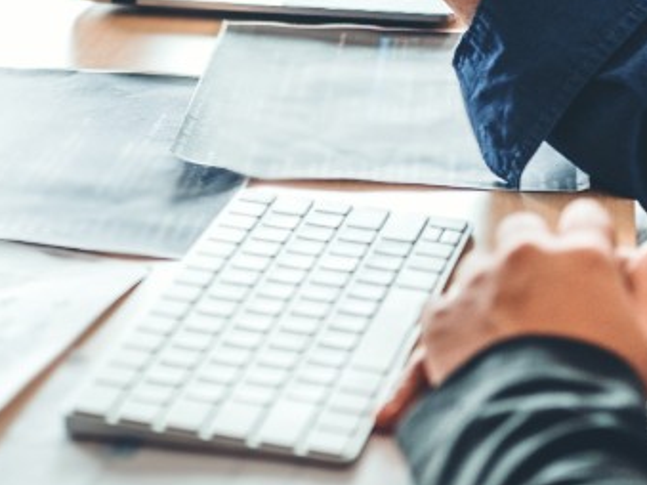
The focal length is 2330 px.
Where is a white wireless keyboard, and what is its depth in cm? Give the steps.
Pixel: (273, 331)
Edge pixels: (75, 434), (464, 228)
Span in pixels = sqrt((464 - 75)^2 + (434 - 228)^2) = 440 px
Real span ≈ 20.3 cm
Distance from the camera = focal length * real span / span in pixels = 2330 * 20.3 / 440 = 107.5 cm
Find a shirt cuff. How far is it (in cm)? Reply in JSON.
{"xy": [544, 39], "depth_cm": 123.8}
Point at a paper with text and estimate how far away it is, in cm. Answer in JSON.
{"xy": [37, 161], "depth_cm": 127.5}
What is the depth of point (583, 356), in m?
1.016
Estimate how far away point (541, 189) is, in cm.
123.8
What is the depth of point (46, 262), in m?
1.162
